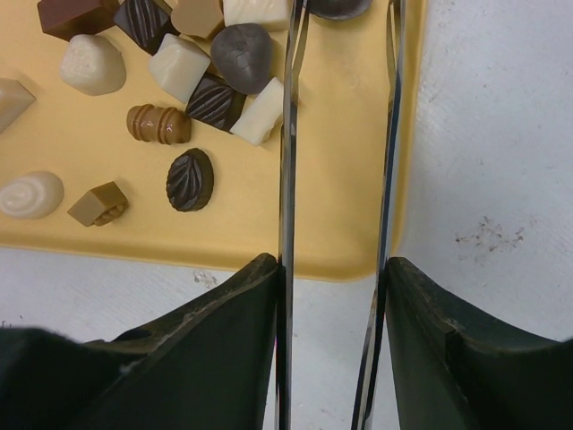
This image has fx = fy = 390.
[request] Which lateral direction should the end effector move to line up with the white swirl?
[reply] Left
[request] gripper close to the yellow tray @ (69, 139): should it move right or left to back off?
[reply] Right
